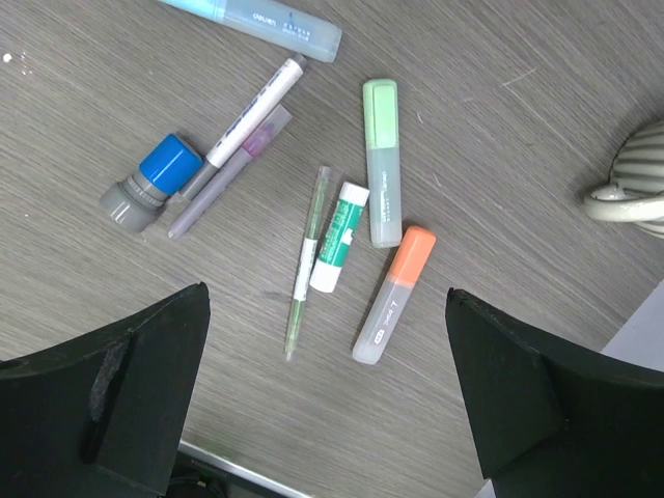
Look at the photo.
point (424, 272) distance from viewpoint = 329 millimeters.
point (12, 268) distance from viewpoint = 277 millimeters.
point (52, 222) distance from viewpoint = 273 millimeters.
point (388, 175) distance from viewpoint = 288 millimeters.
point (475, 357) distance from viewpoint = 118 millimeters.
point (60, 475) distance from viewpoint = 72 millimeters.
